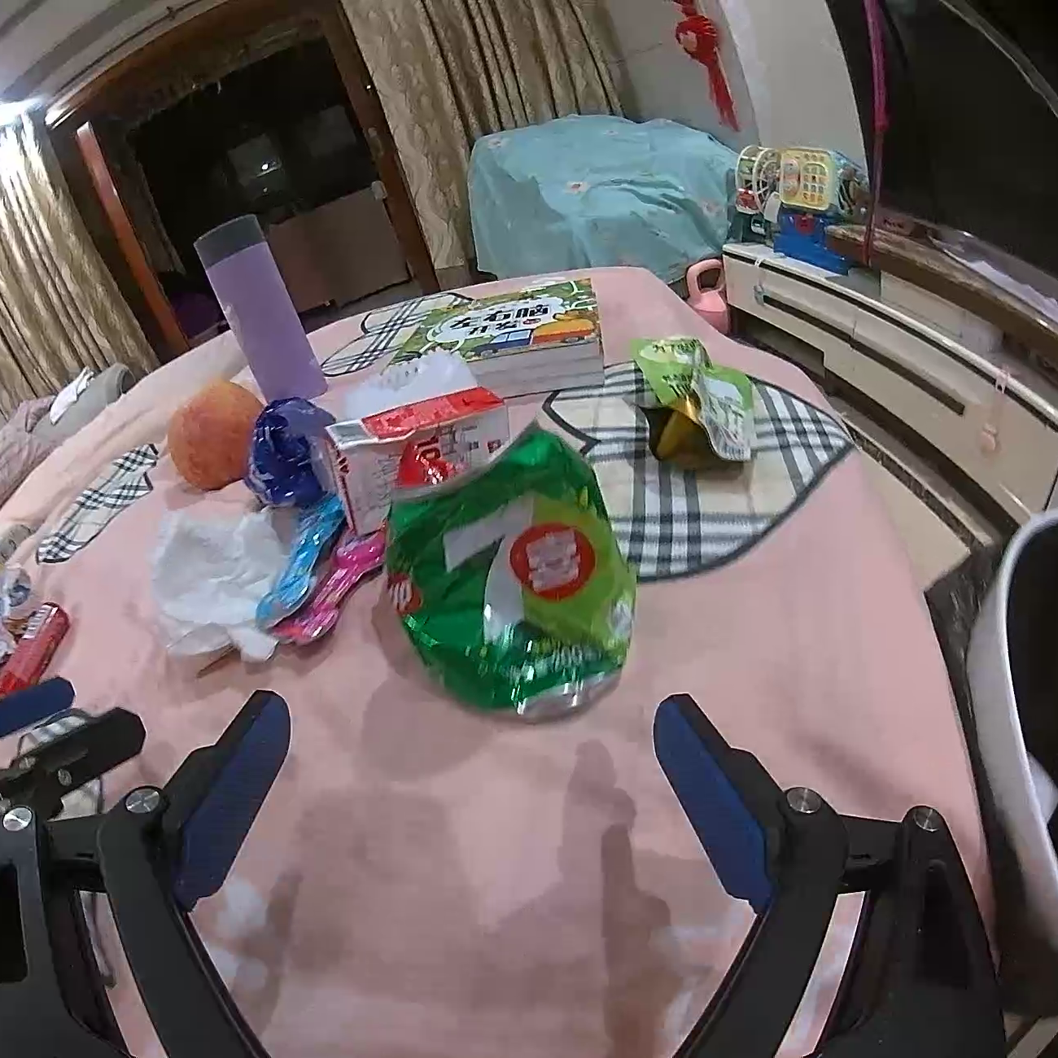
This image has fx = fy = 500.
Query: Judging by the image, how wide do you think the green wrapper at (x=509, y=574) is?
Result: 7 centimeters
Query: What's the camera depth reading for the green wrapper at (x=509, y=574)?
Result: 15 centimeters
